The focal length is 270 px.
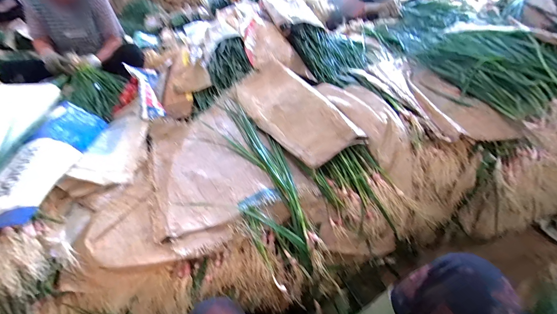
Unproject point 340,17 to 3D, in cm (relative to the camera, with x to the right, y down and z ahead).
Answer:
(34.1, -77.2, 148.2)

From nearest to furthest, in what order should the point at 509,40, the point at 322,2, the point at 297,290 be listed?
the point at 297,290 < the point at 509,40 < the point at 322,2

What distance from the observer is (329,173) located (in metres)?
0.706

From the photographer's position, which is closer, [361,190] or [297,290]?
[297,290]

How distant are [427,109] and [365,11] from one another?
1322mm

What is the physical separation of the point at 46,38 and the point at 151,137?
1100 millimetres

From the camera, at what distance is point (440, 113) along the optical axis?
69.0 cm

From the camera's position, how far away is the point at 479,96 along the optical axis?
71.5 centimetres

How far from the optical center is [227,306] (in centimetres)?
45.9

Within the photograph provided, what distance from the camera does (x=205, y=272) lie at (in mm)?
588

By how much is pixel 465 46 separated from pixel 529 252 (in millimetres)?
653

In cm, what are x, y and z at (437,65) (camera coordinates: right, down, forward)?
(49.3, -28.2, 83.4)

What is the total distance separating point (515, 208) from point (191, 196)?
0.855m

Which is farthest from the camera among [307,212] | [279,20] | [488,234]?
[279,20]

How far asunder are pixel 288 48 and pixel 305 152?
1.716 feet

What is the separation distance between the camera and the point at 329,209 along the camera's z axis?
0.659m

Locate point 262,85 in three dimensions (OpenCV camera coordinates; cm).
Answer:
(-5.3, -24.1, 89.9)

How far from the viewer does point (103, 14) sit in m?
1.442

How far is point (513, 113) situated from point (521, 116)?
0.016m

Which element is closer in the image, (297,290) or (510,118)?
(297,290)

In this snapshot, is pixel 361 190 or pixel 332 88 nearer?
pixel 361 190

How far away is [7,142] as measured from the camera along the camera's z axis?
0.612m

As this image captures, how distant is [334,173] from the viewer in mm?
699
